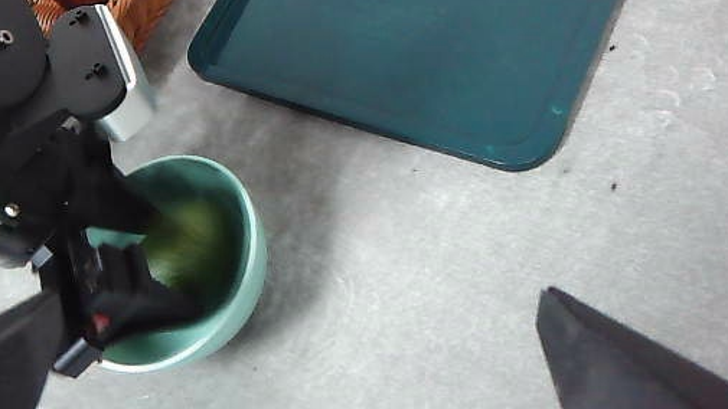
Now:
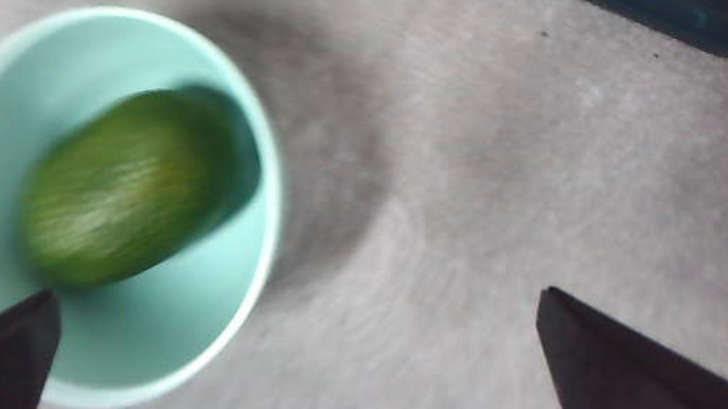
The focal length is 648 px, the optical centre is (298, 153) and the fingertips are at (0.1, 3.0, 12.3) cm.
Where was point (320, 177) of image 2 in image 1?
[291, 264]
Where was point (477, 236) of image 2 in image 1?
[385, 288]
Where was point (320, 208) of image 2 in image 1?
[290, 283]
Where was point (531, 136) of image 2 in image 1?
[411, 226]
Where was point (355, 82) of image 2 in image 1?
[310, 207]
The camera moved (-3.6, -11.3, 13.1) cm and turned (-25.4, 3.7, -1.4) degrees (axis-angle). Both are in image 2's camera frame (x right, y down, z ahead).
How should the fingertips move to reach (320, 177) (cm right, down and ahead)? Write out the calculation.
In image 1: (291, 264)
Lens distortion: small
With the camera's turn undone = (291, 264) rotated by (25.4, -3.7, 1.4) degrees = (249, -30)
Shift in y = -30 - 177 = -207 px
Pixels from centre = -30 - 153 = -183 px
Depth = (focal length · move down - pixels from centre · move ahead) / shift = (648 · (-11.3) - (-183) · 13.1) / (-207) = (-7322.4 - (-2397.3)) / (-207) = -4925.1 / (-207) = 23.8 cm
Right of the camera = (x - centre x) · depth / focal length = (320 - 298) · 23.8 / 648 = 0.8 cm
Down from the camera = (y - centre y) · depth / focal length = (177 - 153) · 23.8 / 648 = 0.9 cm
From the fingertips = (right, down, depth) - fingertips = (0.8, 0.9, 23.8) - (0.1, 3.0, 12.3) = (0.7, -2.1, 11.5) cm
Between the fingers? no
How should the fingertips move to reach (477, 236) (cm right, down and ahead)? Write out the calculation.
In image 1: (385, 288)
Lens distortion: small
With the camera's turn undone = (385, 288) rotated by (25.4, -3.7, 1.4) degrees = (343, -3)
Shift in y = -3 - 236 = -239 px
Pixels from centre = -3 - 153 = -156 px
Depth = (focal length · move down - pixels from centre · move ahead) / shift = (648 · (-11.3) - (-156) · 13.1) / (-239) = (-7322.4 - (-2043.6)) / (-239) = -5278.8 / (-239) = 22.1 cm
Right of the camera = (x - centre x) · depth / focal length = (477 - 298) · 22.1 / 648 = 6.1 cm
Down from the camera = (y - centre y) · depth / focal length = (236 - 153) · 22.1 / 648 = 2.8 cm
From the fingertips = (right, down, depth) - fingertips = (6.1, 2.8, 22.1) - (0.1, 3.0, 12.3) = (6.0, -0.2, 9.8) cm
Between the fingers? no
